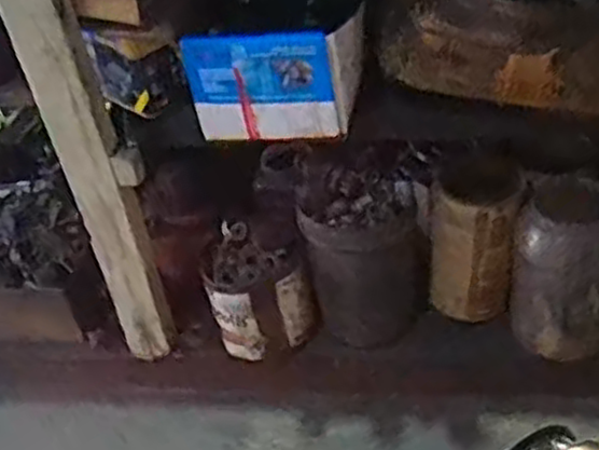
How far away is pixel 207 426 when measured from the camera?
119.2 cm

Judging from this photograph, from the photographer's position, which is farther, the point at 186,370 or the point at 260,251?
the point at 186,370

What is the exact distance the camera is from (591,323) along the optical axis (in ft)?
3.440

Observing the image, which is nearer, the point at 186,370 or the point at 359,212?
the point at 359,212

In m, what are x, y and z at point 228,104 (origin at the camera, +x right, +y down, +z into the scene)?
(-0.087, -0.150, 0.982)

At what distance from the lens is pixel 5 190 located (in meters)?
1.300

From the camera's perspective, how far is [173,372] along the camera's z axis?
48.41 inches

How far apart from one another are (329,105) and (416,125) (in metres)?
0.238

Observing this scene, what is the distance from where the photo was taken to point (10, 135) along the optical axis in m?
1.562

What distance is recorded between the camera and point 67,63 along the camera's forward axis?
92.9 centimetres

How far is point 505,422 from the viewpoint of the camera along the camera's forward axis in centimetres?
109.7

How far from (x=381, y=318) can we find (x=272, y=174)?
0.290m

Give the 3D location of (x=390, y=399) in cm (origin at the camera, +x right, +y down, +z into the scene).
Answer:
(13.4, 25.8, 114.9)

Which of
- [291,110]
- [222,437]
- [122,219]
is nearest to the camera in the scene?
[291,110]

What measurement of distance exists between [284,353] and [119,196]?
0.348 meters

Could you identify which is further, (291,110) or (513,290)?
(513,290)

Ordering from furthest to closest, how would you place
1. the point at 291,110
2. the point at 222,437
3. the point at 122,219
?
the point at 222,437, the point at 122,219, the point at 291,110

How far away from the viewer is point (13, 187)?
130.2cm

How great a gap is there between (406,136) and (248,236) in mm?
272

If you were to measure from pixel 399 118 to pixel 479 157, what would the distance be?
132 millimetres

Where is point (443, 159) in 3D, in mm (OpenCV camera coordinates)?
(208, -95, 1120)

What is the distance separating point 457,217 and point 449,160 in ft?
0.342

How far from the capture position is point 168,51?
97.7 centimetres
